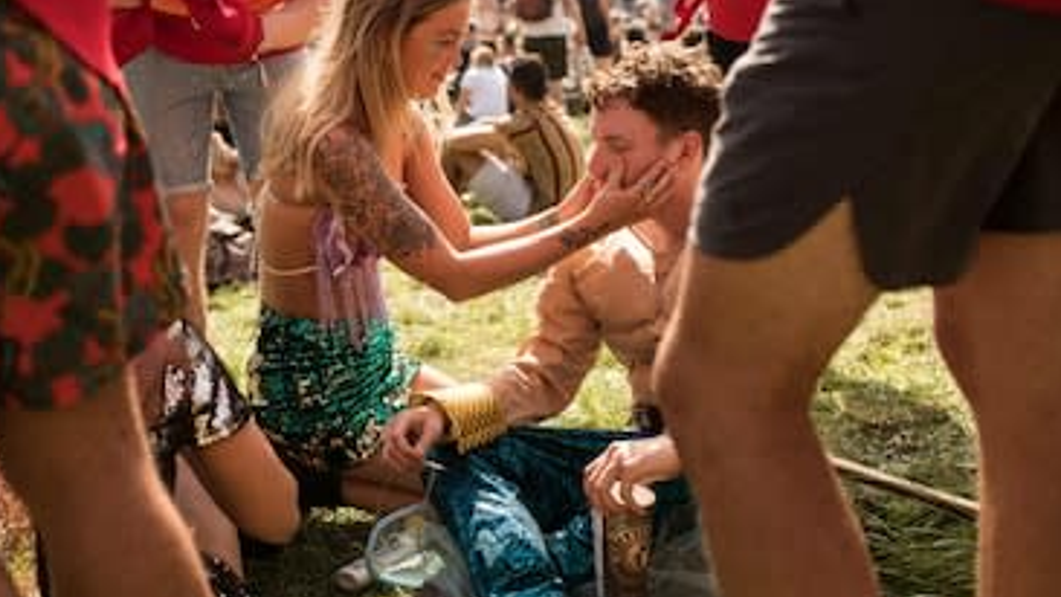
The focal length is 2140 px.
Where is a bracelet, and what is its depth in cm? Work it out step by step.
Pixel: (468, 412)
Edge pixels: (421, 392), (502, 433)
Apparent size = √((502 - 421)² + (433 - 392)²) = 91 px
Actual size ≈ 14.8 cm
Depth = focal length · actual size / apparent size = 2140 · 14.8 / 91 = 348.0 cm
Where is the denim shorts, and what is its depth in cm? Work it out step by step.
Pixel: (192, 111)
Edge pixels: (149, 134), (305, 56)
Apparent size = √((305 - 149)² + (134 - 56)²) = 174 px
Actual size ≈ 32.2 cm
Depth = focal length · actual size / apparent size = 2140 · 32.2 / 174 = 396.0 cm
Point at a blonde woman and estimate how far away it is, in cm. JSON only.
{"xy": [389, 215], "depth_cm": 360.2}
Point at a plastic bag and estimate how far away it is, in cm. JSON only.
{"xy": [421, 557], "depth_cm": 344.0}
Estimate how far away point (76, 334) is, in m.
2.350
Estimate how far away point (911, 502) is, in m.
3.544
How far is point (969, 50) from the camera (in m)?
2.378
